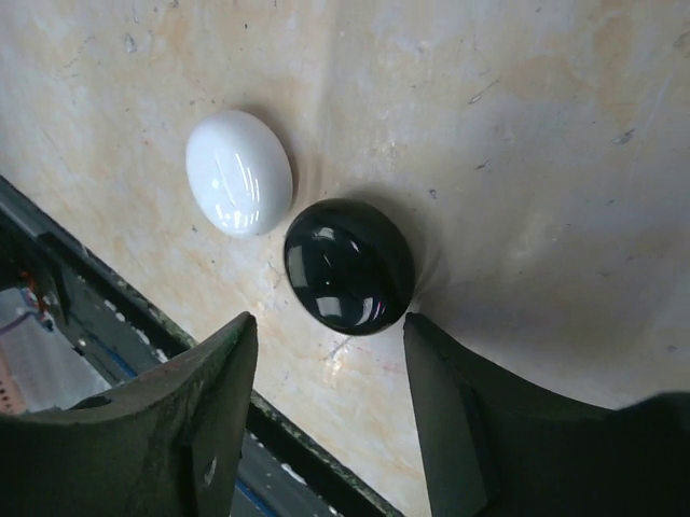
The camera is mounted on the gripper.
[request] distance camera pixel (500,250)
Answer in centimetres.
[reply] Roughly 12.3 cm
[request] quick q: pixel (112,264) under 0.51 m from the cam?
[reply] Yep
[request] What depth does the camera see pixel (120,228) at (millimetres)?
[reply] Roughly 279 mm
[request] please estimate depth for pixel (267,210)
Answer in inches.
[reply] Roughly 6.1 in
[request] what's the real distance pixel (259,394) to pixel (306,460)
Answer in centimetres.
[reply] Roughly 4.9 cm
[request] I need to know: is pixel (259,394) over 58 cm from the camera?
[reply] Nope
